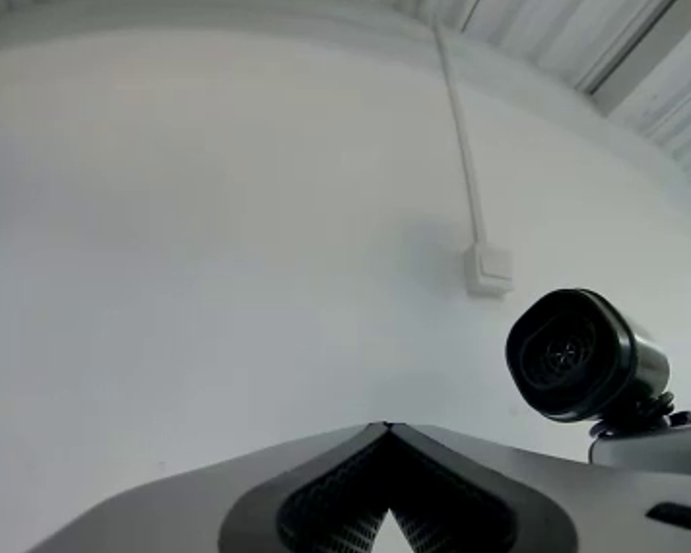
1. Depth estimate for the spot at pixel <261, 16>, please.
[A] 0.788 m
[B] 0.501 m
A
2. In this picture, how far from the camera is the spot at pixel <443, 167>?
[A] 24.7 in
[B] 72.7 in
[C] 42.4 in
A
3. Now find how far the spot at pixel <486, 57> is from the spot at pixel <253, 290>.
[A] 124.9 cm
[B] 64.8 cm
A
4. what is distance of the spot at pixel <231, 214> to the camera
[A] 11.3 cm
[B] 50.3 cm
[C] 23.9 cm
B
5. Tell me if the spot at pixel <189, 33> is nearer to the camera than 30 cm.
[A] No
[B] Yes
A
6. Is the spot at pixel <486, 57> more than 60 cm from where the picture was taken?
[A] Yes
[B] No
A
